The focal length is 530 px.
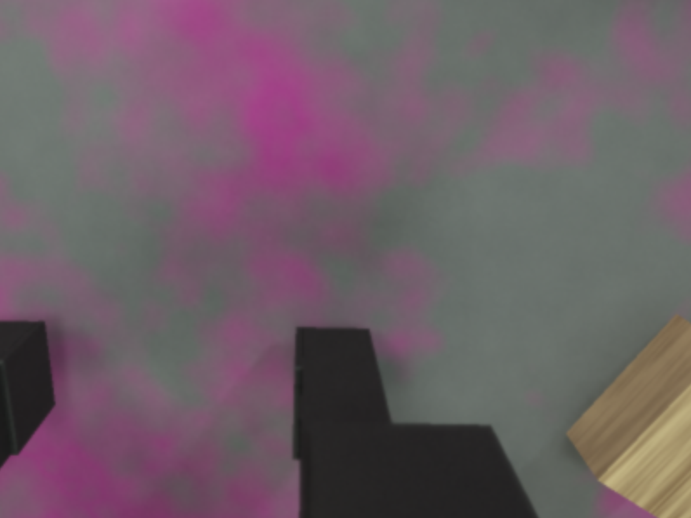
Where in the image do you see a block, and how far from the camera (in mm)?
[686, 426], 98 mm

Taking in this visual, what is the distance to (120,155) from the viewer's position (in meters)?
0.09

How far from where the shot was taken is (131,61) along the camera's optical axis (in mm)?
88

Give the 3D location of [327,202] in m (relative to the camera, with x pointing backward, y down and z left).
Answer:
(-0.097, -0.010, 0.004)

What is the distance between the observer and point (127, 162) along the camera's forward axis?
3.68 inches

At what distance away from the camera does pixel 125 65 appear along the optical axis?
0.09 metres

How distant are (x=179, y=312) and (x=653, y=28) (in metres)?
0.10

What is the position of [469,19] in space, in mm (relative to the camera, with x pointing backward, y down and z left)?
(-88, -40, -21)

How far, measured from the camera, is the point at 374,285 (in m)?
0.10

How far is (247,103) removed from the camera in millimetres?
91

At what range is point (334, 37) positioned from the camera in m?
0.09

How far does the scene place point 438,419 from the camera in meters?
0.11
